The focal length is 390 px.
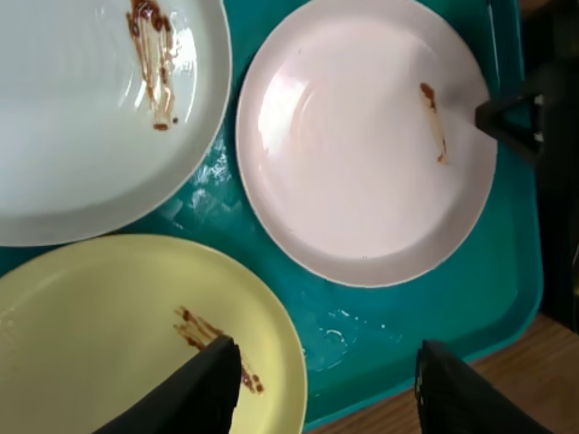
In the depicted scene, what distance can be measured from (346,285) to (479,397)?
197 mm

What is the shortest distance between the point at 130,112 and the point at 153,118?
0.038ft

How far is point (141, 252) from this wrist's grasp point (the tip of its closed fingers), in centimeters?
15.2

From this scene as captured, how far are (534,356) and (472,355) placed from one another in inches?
3.46

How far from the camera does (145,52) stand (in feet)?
0.702

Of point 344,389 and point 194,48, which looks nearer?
point 194,48

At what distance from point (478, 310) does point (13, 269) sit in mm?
305

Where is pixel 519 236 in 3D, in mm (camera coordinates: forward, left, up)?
(303, -188, -16)

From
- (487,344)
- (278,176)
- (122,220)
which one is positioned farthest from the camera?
(487,344)

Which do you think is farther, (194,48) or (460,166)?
(460,166)

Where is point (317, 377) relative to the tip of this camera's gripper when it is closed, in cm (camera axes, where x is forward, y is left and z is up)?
(17.2, -1.1, -7.6)

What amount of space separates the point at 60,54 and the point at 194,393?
20.2 cm

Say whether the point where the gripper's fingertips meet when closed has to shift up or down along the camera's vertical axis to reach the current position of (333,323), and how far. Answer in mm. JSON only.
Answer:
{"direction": "down", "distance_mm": 39}

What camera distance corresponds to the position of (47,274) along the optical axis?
20.7 cm

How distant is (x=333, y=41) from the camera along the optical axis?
243 millimetres

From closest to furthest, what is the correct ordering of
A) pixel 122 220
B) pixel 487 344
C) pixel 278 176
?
pixel 122 220 → pixel 278 176 → pixel 487 344

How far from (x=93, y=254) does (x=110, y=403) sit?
8.4 cm

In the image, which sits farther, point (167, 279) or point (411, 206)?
point (411, 206)

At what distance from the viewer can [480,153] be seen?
0.276 meters

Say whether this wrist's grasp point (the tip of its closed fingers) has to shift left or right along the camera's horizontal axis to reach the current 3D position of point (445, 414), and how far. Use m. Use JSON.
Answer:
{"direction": "right", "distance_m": 0.021}

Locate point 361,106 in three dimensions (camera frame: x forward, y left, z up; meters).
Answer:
(0.257, -0.048, 0.073)

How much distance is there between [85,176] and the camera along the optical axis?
0.705 feet

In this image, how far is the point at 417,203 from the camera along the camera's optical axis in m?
0.275

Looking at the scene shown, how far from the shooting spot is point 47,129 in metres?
0.208

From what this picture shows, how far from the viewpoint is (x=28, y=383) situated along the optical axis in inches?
8.34

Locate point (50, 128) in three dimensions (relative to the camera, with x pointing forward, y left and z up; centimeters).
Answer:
(20.9, 12.0, 4.5)

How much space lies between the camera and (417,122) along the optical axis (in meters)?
0.269
